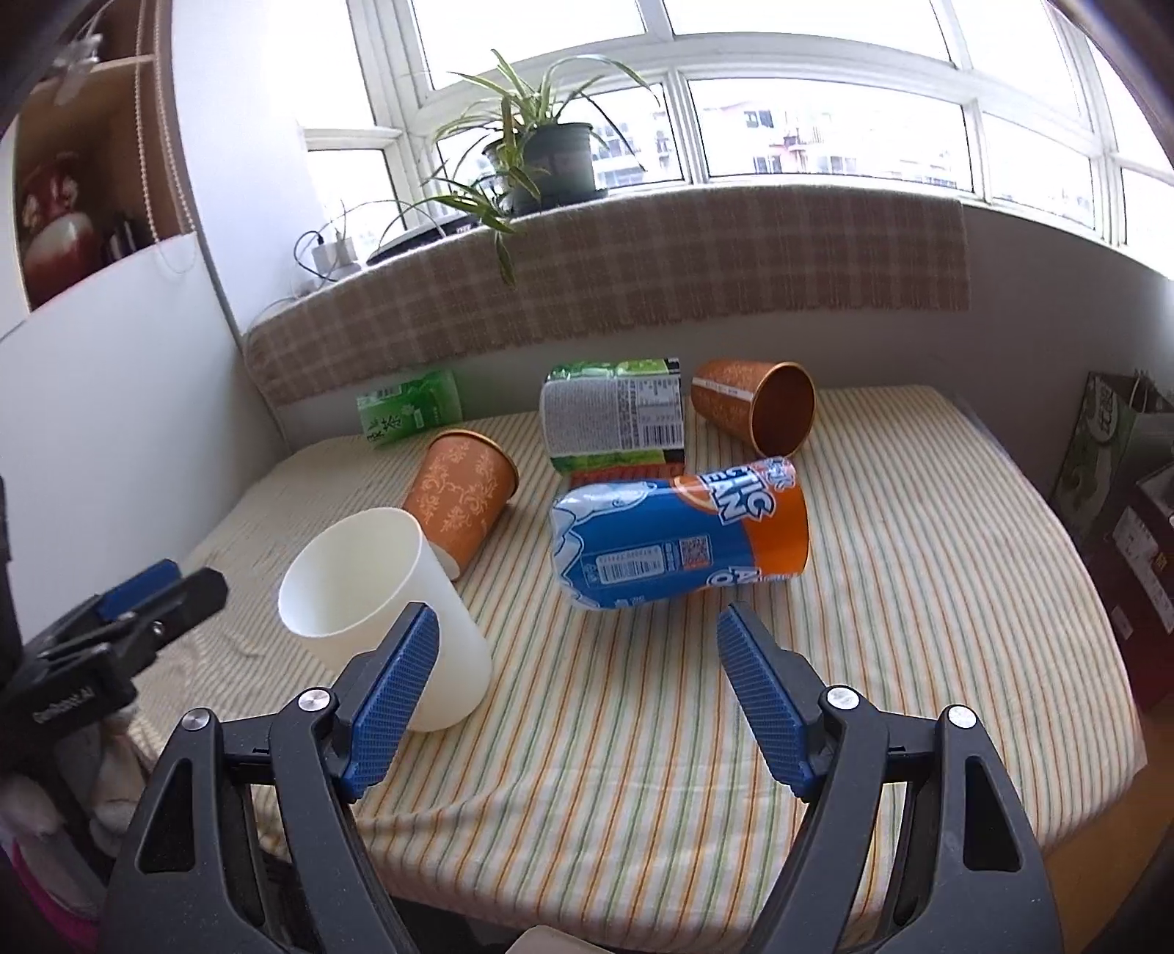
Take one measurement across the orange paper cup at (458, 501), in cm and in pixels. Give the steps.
Physical span ≈ 6.0 cm
Edge pixels: (417, 475), (493, 523)
Span in pixels = sqrt((493 - 417)^2 + (523 - 475)^2) = 90 px
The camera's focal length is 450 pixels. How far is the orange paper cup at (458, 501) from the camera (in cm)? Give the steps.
Depth = focal length * physical span / span in pixels = 450 * 6.0 / 90 = 30.0 cm
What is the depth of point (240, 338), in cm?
51.6
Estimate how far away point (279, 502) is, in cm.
44.0
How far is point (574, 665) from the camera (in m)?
0.218
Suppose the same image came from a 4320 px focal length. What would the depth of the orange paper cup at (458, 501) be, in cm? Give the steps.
Depth = focal length * physical span / span in pixels = 4320 * 6.0 / 90 = 288.0 cm
